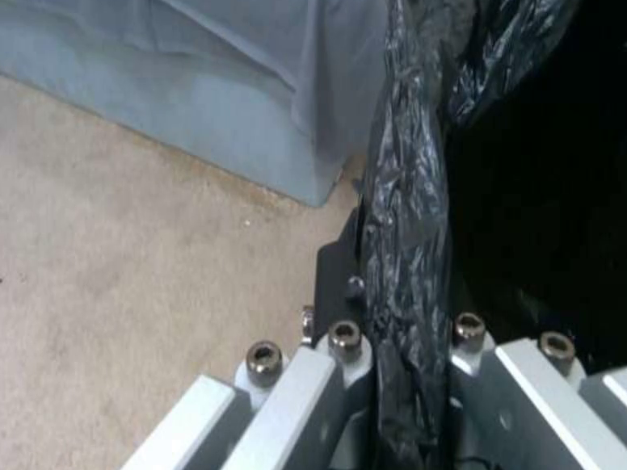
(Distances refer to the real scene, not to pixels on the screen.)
the point at (472, 44) to the point at (139, 394) straight line ... 49.5 cm.
the point at (422, 153) to the point at (153, 179) straight line ... 65.1 cm.
the point at (117, 280) to the point at (226, 150) straight line ... 21.7 cm.
the point at (226, 150) depth ... 63.1 cm.
depth offset the point at (117, 280) relative to the point at (422, 153) ... 47.8 cm.
